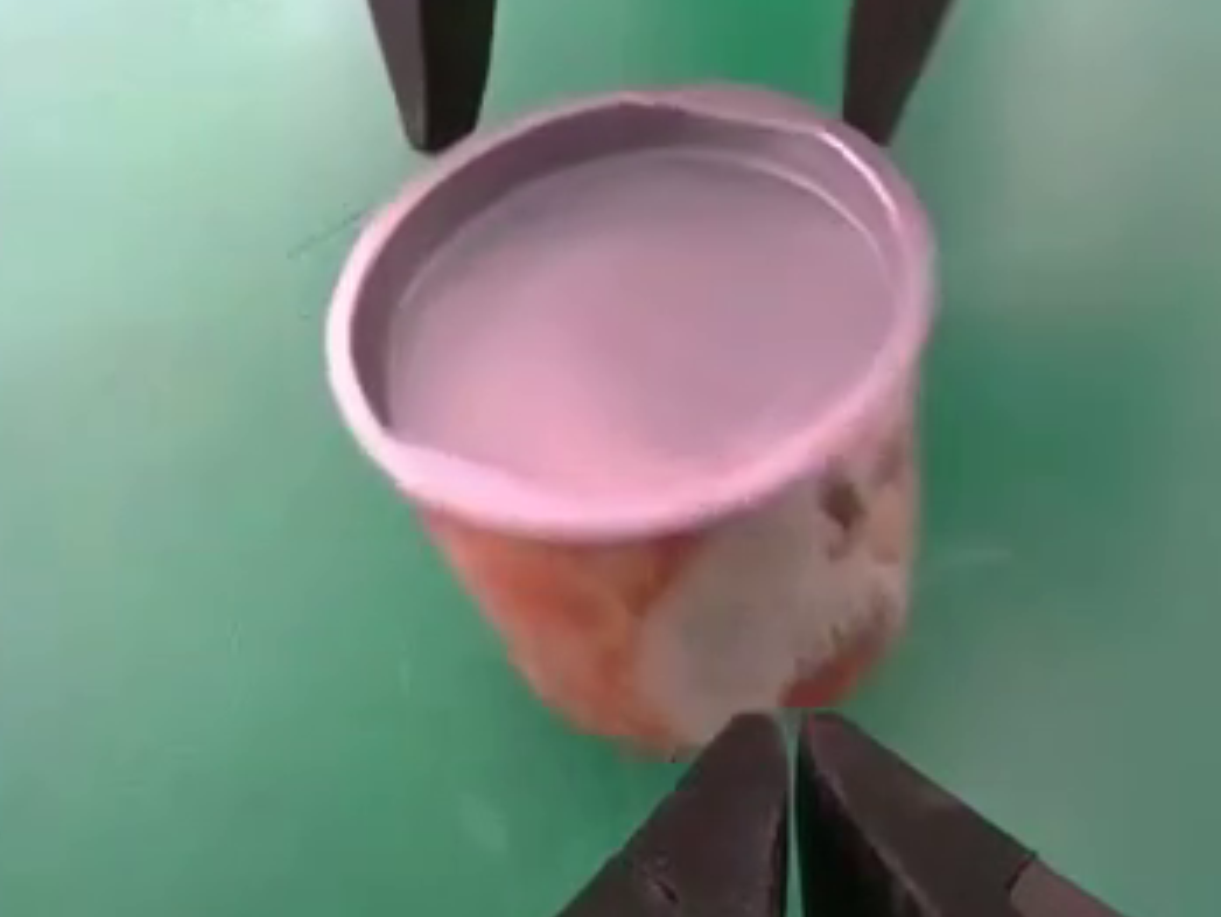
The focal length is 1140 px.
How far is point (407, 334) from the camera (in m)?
0.13
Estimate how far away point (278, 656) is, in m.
0.17
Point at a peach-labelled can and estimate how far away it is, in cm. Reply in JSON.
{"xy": [631, 313], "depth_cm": 12.7}
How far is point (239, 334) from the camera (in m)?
0.21
